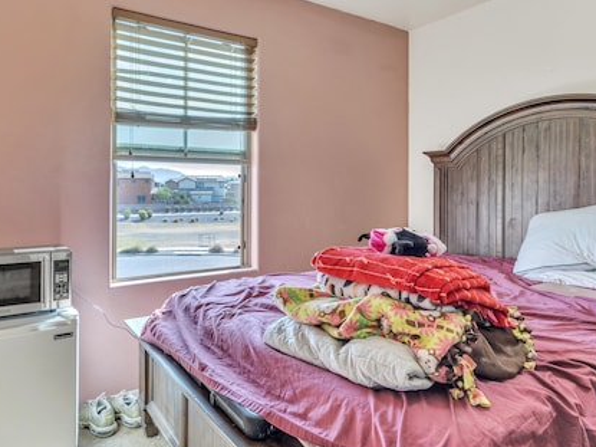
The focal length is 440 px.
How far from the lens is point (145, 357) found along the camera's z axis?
7.03ft

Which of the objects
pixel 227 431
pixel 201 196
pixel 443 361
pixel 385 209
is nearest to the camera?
pixel 443 361

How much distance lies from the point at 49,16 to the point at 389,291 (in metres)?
2.26

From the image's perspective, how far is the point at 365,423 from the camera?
1028 mm

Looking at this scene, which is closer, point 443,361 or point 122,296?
point 443,361

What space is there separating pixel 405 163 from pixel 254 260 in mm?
1655

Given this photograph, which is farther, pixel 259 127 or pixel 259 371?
pixel 259 127

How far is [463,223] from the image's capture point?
3336 millimetres

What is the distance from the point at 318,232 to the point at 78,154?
1.74 metres

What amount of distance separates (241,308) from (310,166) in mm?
1699

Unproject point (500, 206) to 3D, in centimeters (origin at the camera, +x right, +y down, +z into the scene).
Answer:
(140, -13, 308)

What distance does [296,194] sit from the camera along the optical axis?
10.6ft

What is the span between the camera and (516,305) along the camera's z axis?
1.94m

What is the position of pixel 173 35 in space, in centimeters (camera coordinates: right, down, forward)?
(-79, -118, 266)

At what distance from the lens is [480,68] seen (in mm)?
3266

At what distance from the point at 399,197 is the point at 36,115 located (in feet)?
9.09

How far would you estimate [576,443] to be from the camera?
3.56 ft

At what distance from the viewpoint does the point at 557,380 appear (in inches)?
47.3

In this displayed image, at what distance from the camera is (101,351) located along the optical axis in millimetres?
2531

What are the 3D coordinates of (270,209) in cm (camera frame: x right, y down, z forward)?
(-19, -11, 310)

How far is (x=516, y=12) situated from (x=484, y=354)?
109 inches

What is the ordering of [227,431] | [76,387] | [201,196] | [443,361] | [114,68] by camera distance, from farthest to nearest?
1. [201,196]
2. [114,68]
3. [76,387]
4. [227,431]
5. [443,361]

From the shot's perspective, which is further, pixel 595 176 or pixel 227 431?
pixel 595 176
